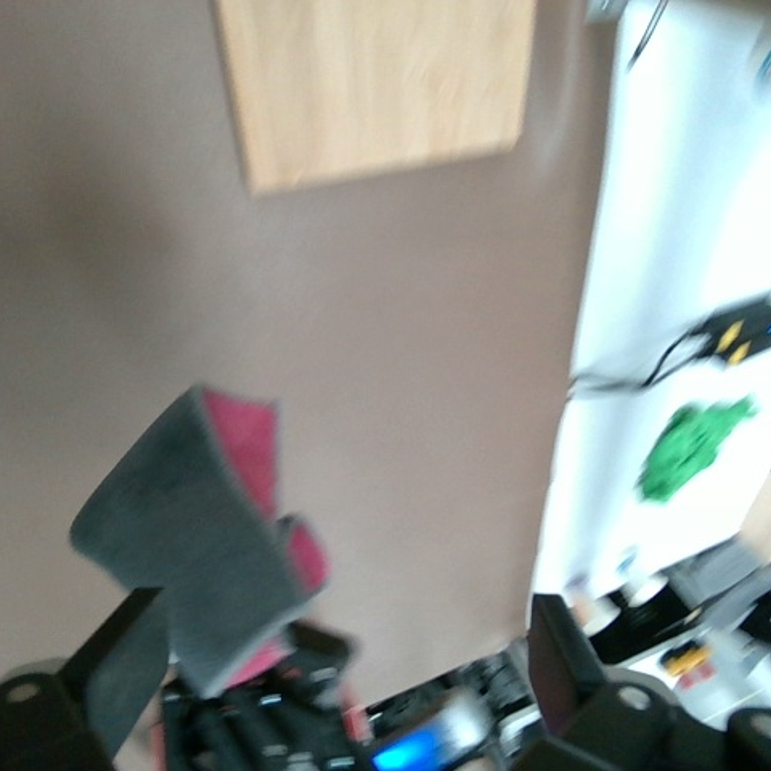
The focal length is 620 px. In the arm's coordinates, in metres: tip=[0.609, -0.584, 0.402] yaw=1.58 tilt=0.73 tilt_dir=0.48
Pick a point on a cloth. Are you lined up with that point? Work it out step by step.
Cloth: at (190, 530)
Spot straight below the gripper: (162, 140)
Offset right in the image ≈ -0.040 m (measured in the arm's xy plane; from this camera angle, the point appears right of the landing spot)
Offset up in the image ≈ -0.065 m
Image right, in the arm's axes = (cos(yaw), sin(yaw)) = (cos(1.58), sin(1.58)) = (-0.009, 1.000)
Image up, in the arm's axes = (-sin(yaw), cos(yaw)) = (-1.000, -0.009)
Move = offset right × image right + offset up × image up = -0.040 × (-0.009, 1.000) + (-0.065) × (-1.000, -0.009) = (0.065, -0.039) m
New position = tip + move = (0.609, -0.584) + (0.065, -0.039) = (0.674, -0.623) m
Distance to move = √(0.065² + (-0.039)²) = 0.076 m
Lined up (within 0.02 m)? 0.076 ≥ 0.02, so no
